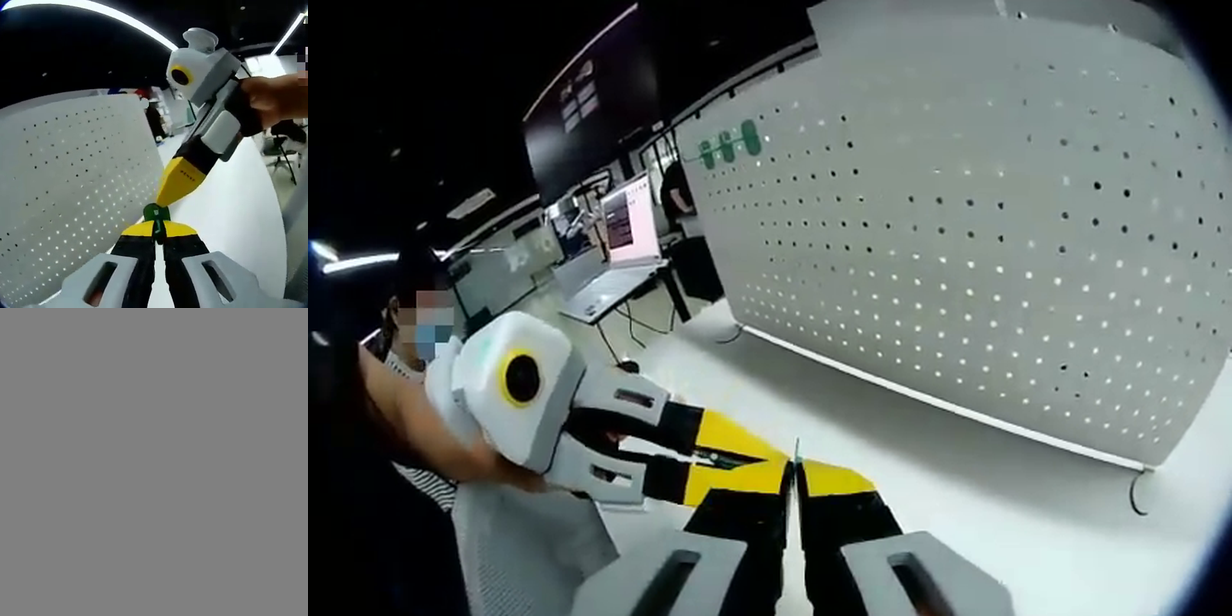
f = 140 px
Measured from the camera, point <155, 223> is 105 mm away.
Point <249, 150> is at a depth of 531 mm.
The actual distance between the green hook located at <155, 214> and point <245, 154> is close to 579 mm.
